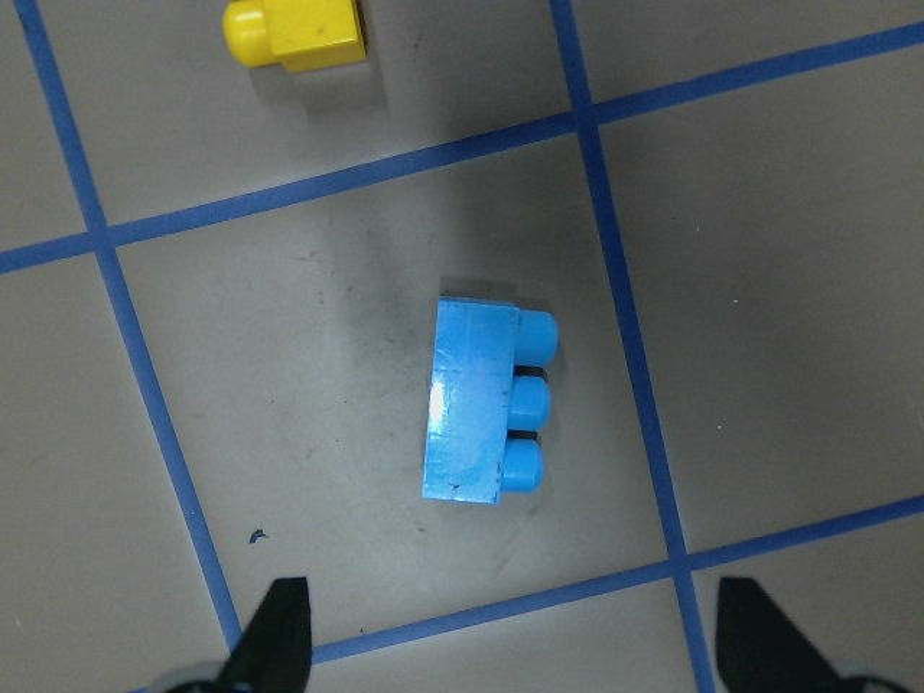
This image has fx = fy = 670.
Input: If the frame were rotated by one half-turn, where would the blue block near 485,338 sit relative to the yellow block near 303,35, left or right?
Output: left
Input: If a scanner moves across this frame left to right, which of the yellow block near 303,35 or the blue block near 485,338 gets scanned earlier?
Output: the yellow block
